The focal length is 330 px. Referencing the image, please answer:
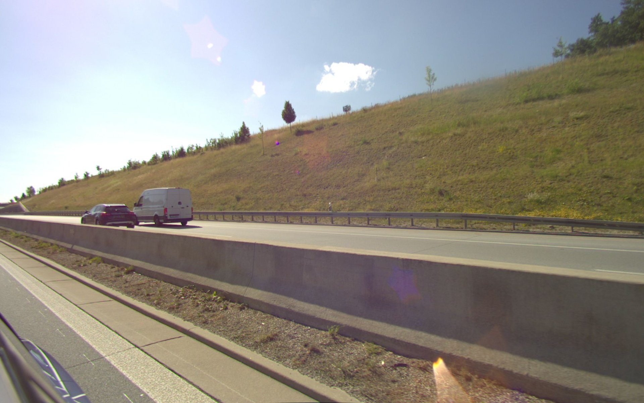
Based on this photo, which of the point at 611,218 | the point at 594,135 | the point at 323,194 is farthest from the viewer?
the point at 323,194

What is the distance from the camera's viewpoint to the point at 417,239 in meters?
12.0

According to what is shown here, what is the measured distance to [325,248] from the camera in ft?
32.7

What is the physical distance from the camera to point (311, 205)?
2601 centimetres

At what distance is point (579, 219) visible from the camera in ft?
41.6

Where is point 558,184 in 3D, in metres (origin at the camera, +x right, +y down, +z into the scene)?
(12.27, -0.76, 17.02)

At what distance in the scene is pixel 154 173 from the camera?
78299 mm

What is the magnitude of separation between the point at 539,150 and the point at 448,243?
50.4 ft

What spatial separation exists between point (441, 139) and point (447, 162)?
6.11m

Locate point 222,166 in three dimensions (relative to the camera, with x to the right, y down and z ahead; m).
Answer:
(-15.83, -5.54, 56.12)

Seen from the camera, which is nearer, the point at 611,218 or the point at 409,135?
the point at 611,218

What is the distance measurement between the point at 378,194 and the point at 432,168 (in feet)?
15.0

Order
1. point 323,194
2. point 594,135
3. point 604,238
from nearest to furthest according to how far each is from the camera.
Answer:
point 604,238 < point 594,135 < point 323,194

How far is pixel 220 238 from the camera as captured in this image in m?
13.5

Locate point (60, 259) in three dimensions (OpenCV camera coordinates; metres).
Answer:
(-7.37, 1.65, 9.60)

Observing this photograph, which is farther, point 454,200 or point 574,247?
point 454,200

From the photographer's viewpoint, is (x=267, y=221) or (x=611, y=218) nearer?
(x=611, y=218)

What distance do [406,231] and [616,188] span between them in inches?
379

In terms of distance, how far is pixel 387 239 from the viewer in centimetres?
1186

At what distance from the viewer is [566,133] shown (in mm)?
22089

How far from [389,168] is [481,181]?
8778 millimetres

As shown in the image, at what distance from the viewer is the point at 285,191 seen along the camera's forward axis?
31899 millimetres

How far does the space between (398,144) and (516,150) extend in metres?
12.0
